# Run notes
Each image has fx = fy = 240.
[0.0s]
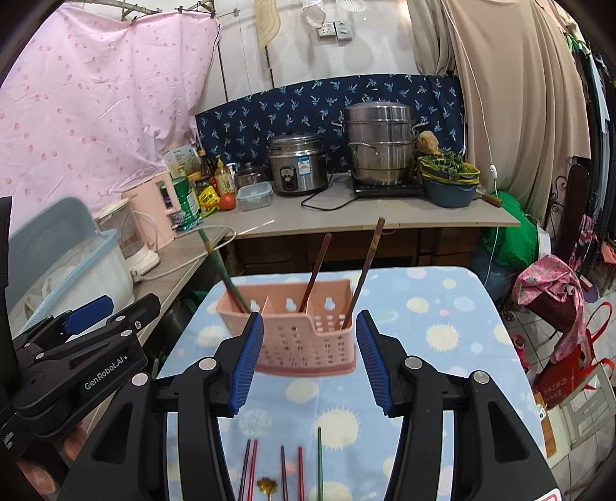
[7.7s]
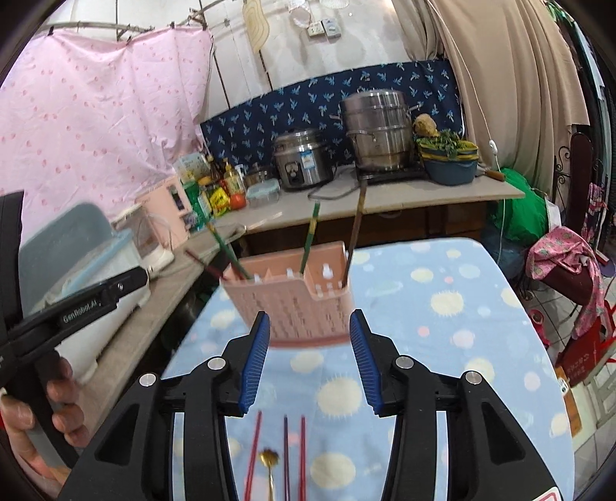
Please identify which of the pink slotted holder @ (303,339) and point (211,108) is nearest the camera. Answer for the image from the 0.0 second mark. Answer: The pink slotted holder @ (303,339)
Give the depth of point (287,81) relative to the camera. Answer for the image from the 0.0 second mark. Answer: 1045 millimetres
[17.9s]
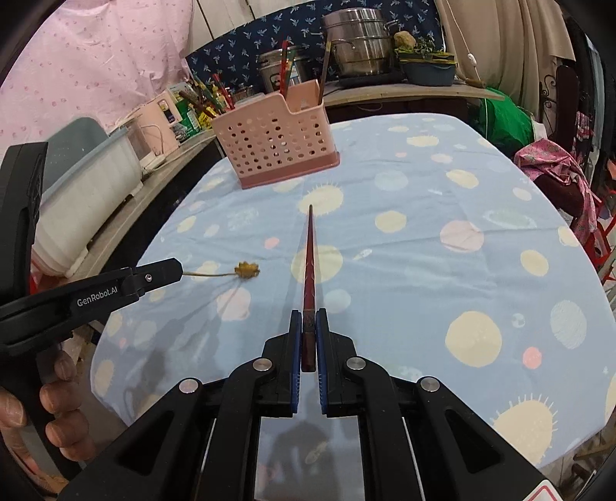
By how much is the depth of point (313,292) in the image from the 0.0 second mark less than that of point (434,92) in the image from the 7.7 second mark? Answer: 507 millimetres
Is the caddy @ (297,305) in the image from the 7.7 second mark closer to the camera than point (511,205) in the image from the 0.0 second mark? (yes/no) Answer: Yes
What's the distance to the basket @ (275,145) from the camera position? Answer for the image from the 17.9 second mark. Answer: 352 millimetres
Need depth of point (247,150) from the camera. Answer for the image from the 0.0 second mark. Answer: 1219 millimetres
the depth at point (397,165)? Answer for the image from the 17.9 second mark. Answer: 322 millimetres
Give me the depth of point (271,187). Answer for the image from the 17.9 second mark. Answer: 382 millimetres
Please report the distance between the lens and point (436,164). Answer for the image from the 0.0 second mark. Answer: 711 millimetres
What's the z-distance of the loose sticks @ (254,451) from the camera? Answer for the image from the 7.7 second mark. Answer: 238 millimetres
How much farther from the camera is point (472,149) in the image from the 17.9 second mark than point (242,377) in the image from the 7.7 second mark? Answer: 238 millimetres
